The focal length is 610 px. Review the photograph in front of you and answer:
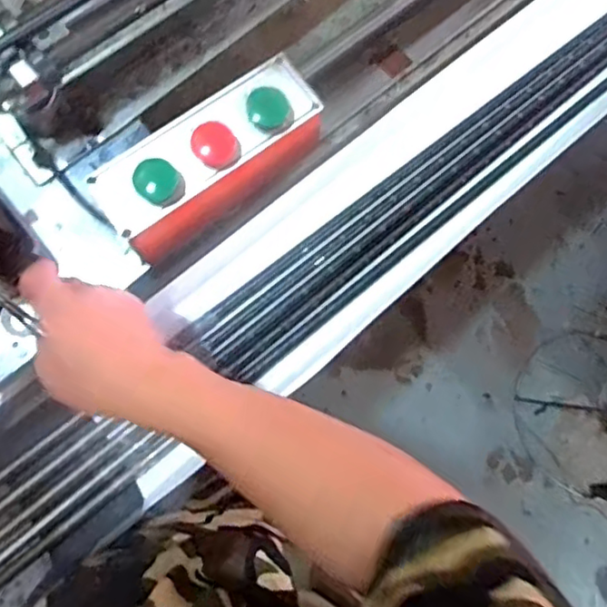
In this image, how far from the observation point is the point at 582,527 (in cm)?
141.7

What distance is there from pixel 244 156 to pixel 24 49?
21.1cm

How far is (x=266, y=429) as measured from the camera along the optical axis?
1.415 ft

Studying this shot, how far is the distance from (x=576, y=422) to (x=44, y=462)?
45.59 inches

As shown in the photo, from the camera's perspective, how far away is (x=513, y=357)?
4.643ft

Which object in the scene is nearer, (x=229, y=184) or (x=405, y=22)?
(x=229, y=184)

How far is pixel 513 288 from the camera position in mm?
1433

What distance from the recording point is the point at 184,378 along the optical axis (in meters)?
0.44

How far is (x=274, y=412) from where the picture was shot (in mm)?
434

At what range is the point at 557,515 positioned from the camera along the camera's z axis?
140.8 centimetres

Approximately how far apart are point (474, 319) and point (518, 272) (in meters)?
0.16

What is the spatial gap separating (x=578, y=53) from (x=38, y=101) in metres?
0.59

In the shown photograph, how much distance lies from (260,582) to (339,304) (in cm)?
25.0

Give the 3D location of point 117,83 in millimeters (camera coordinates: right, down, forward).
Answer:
(-197, -235, 596)

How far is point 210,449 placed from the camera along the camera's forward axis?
0.43 metres

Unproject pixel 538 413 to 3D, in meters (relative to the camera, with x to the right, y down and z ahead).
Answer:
(0.494, 0.208, 1.405)

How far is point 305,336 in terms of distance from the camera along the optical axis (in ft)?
2.03

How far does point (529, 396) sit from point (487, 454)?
151mm

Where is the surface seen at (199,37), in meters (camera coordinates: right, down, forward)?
(-0.115, -0.296, 0.618)
